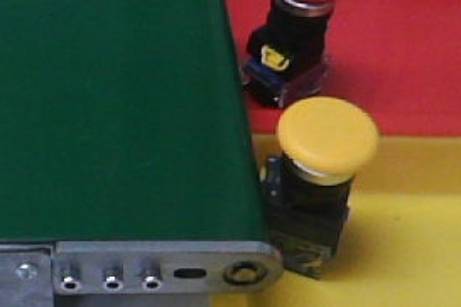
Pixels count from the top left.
Q1. Which horizontal direction should the yellow cap at (328, 135) be moved so that it is in the centre of the image, not off to one side?
A1. left

Q2. With fingers that open to 0.02 m, is the yellow cap at (328, 135) narrow enough for the gripper to close around it?
A2. no

